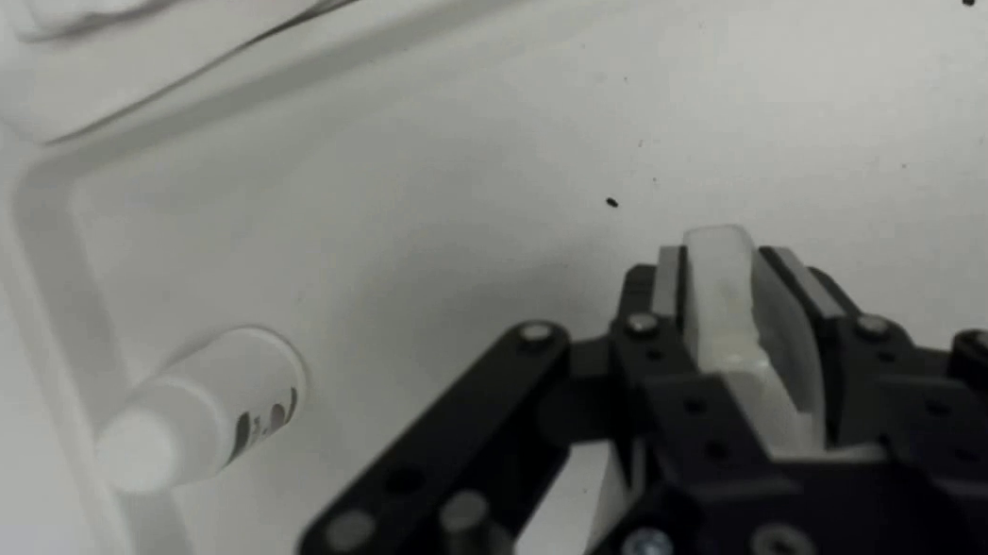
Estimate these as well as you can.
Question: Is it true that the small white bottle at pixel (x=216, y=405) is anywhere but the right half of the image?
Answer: yes

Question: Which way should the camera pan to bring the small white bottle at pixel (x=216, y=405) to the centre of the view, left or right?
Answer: left

